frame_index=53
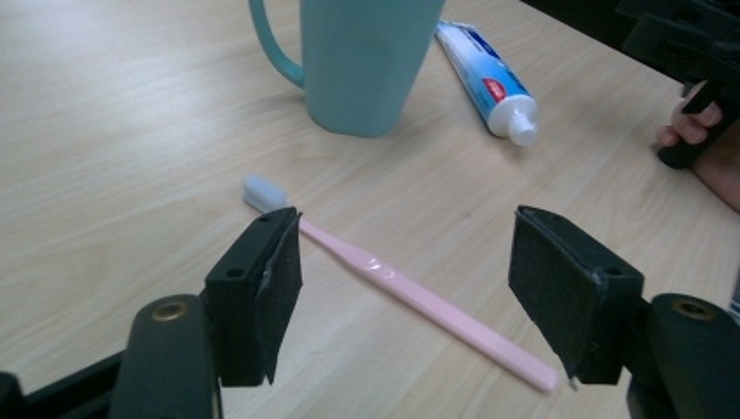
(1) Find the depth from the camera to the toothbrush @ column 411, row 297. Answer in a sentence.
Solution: By my estimate, the toothbrush @ column 411, row 297 is 0.192 m from the camera.
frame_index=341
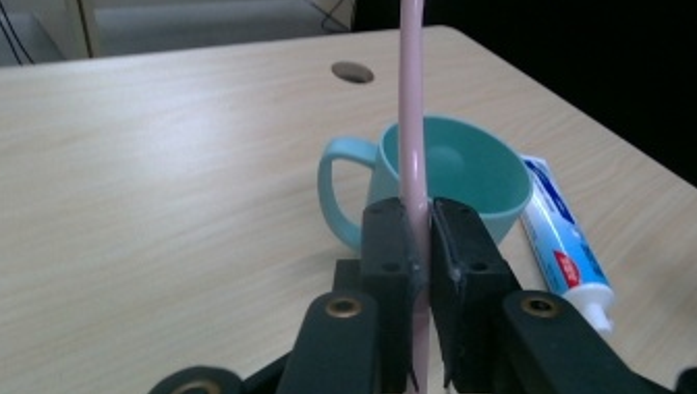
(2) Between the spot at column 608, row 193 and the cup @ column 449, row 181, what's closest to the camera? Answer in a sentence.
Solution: Looking at the spot at column 608, row 193 and the cup @ column 449, row 181, the camera sits closer to the cup @ column 449, row 181.
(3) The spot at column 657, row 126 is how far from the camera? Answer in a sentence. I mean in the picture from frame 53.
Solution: The distance from the camera to the spot at column 657, row 126 is 0.367 m.
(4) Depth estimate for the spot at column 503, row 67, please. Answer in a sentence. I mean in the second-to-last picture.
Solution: Measured from the camera, the spot at column 503, row 67 is 0.309 m away.
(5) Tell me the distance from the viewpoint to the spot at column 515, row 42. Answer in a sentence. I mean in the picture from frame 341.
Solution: In camera coordinates, the spot at column 515, row 42 has a depth of 1.174 m.
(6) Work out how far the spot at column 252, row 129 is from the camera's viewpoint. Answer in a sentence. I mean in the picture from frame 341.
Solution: Measured from the camera, the spot at column 252, row 129 is 0.394 m away.
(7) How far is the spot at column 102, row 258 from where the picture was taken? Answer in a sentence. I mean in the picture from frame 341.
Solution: Measured from the camera, the spot at column 102, row 258 is 0.273 m away.
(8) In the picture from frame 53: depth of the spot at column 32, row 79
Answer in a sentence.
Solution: Relative to the camera, the spot at column 32, row 79 sits at a depth of 0.246 m.
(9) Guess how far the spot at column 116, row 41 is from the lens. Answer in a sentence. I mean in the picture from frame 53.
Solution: Relative to the camera, the spot at column 116, row 41 sits at a depth of 0.290 m.
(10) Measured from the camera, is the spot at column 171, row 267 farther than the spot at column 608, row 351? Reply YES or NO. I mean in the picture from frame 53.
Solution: YES
